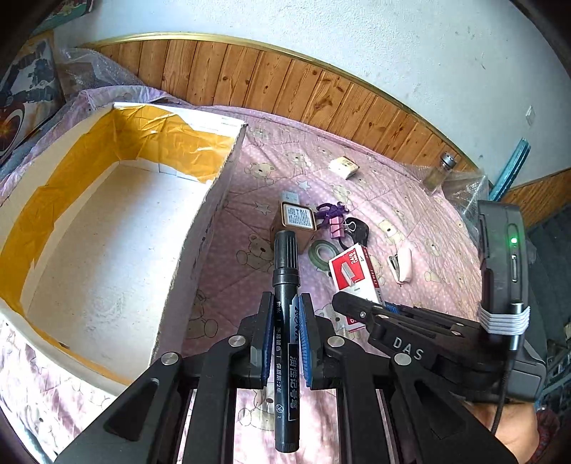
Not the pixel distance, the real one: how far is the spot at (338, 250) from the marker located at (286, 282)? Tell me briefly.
Best guess: 238 millimeters.
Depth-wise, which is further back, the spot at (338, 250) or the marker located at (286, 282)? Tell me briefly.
The spot at (338, 250).
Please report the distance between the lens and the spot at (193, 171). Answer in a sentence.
It's 312 millimeters away.
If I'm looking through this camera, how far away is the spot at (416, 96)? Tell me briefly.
About 508 millimeters.
